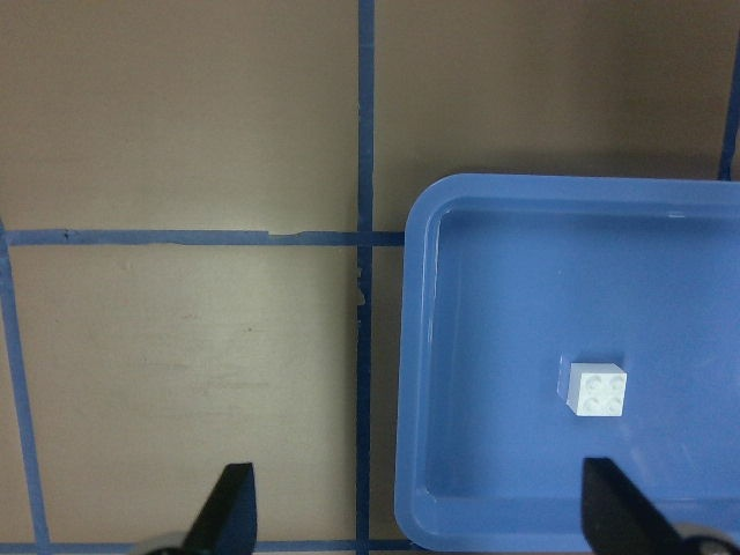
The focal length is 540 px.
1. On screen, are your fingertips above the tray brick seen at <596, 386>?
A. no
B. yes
A.
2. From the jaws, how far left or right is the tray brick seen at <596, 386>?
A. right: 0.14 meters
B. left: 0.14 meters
A.
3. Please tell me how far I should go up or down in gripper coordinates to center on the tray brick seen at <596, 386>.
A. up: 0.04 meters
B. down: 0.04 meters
B.
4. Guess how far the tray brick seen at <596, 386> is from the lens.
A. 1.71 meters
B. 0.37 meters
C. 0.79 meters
B.
